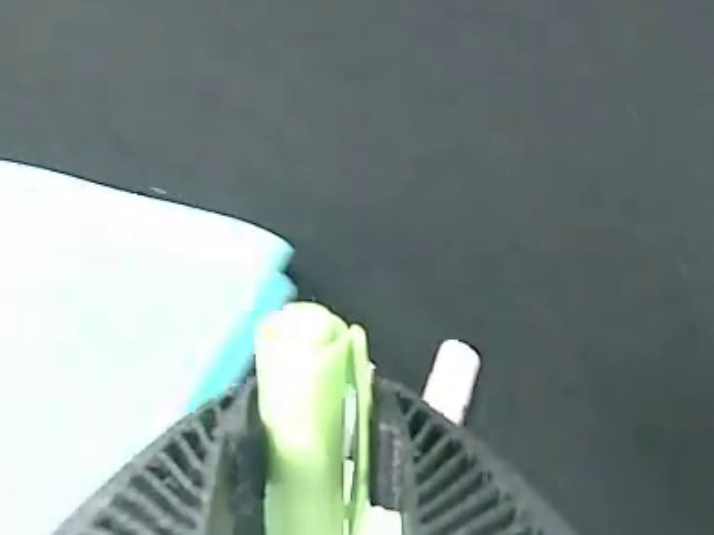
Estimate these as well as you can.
Of the spot at x=287, y=331 and the spot at x=280, y=207, the lower depth value goes to the spot at x=287, y=331.
Between the green marker @ x=302, y=457 and the spot at x=406, y=10, the lens is nearest to the green marker @ x=302, y=457.
The distance between the lens and the spot at x=629, y=165 is 0.344 m.
The straight-line distance between the green marker @ x=302, y=457 and the spot at x=220, y=241 is 0.194 m.
From the viewpoint of this photo, the spot at x=220, y=241 is 0.308 m away.
The spot at x=346, y=167 lies at roughly 0.345 m from the camera.
The Euclidean distance from the spot at x=346, y=167 to the spot at x=406, y=10 measures 0.084 m.
Straight-line distance, the spot at x=287, y=331 to the spot at x=453, y=386: 0.201 m.
